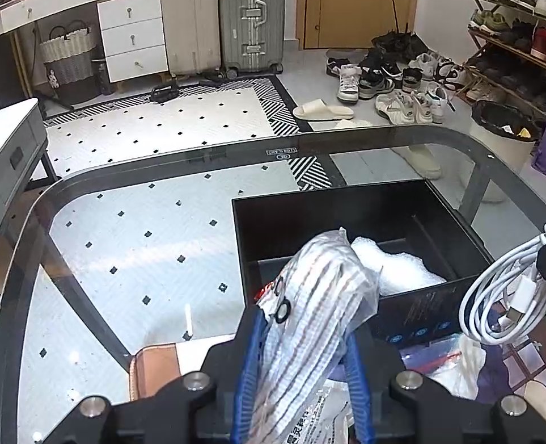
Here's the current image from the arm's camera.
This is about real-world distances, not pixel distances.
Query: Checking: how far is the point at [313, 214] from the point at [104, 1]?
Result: roughly 5.9 feet
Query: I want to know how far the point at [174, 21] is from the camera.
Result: roughly 5.1 feet
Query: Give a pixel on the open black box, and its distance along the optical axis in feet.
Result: [363, 210], 1.0 feet
